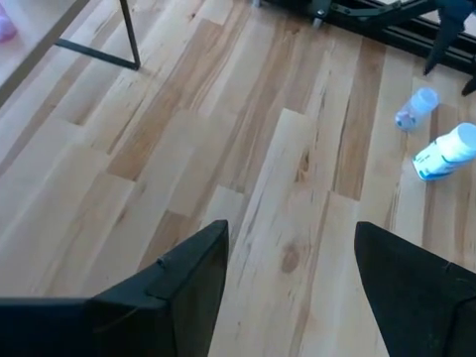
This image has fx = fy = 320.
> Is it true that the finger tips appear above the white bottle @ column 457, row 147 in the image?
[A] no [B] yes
A
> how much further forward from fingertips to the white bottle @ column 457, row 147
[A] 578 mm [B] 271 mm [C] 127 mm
B
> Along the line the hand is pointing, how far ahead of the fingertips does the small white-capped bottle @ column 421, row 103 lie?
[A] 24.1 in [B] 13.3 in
B
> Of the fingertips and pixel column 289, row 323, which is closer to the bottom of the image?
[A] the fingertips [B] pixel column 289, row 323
B
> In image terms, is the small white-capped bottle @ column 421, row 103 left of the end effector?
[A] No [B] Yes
A
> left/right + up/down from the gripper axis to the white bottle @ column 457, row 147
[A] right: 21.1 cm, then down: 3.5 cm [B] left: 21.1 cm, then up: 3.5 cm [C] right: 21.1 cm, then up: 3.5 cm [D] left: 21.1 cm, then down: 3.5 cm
A
